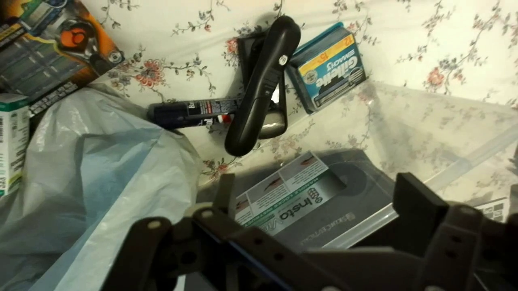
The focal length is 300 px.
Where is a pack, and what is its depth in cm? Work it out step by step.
Pixel: (329, 70)
Edges: (295, 87), (357, 47)
Apparent size = √((357 − 295)² + (87 − 47)²) = 74 px
Physical size ≈ 10.0 cm
Depth = focal length × physical size ÷ apparent size = 300 × 10.0 ÷ 74 = 40.5 cm
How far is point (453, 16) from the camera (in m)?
0.451
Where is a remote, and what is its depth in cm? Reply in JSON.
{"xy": [263, 87], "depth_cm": 39.0}
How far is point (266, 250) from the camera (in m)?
0.088
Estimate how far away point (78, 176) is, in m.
0.349
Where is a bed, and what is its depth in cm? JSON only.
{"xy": [173, 52], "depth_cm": 38.3}
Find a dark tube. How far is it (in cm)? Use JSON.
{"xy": [181, 114], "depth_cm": 40.2}
